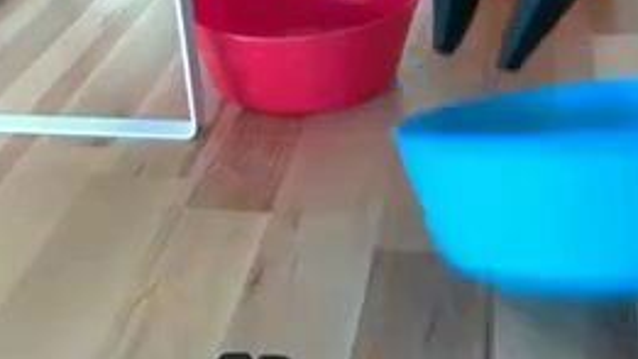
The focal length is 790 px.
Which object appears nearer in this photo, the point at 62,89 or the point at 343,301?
the point at 343,301

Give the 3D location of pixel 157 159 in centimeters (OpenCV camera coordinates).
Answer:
(-7.5, -0.9, 36.4)

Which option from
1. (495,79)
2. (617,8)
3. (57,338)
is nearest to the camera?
(57,338)

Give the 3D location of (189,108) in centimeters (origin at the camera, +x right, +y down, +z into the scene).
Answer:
(-6.7, -3.6, 40.4)

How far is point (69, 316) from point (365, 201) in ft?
0.417

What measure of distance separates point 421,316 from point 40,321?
0.135 metres

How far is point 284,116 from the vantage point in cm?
39.2

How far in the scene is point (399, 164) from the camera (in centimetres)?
35.1

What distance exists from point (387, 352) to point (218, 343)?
56 millimetres

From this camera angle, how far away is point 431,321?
10.65 inches

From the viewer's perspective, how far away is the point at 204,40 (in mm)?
381

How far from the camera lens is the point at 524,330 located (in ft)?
0.870

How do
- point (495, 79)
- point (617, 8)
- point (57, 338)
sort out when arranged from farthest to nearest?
point (617, 8) → point (495, 79) → point (57, 338)

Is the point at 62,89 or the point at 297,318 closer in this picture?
the point at 297,318

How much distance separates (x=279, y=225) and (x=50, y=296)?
0.094m

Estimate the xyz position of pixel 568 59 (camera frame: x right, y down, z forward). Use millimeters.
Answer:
(120, -58, 425)

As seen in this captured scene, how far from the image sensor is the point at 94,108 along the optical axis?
409 mm

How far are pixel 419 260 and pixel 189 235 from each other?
90 millimetres

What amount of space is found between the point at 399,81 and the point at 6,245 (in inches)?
8.26

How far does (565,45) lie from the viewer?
1.437ft

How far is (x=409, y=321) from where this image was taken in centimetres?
27.1

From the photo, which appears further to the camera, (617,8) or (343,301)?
(617,8)

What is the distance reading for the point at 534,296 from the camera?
27.9cm
